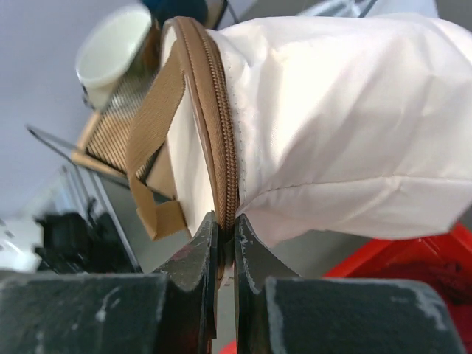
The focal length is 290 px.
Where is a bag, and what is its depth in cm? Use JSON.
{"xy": [300, 125], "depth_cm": 12.9}
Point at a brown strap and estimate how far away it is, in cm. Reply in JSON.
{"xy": [163, 219], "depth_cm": 21.9}
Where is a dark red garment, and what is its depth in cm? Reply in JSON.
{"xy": [448, 279], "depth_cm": 29.0}
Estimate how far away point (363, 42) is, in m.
0.141
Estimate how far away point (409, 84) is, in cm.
14.3
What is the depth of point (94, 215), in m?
0.593
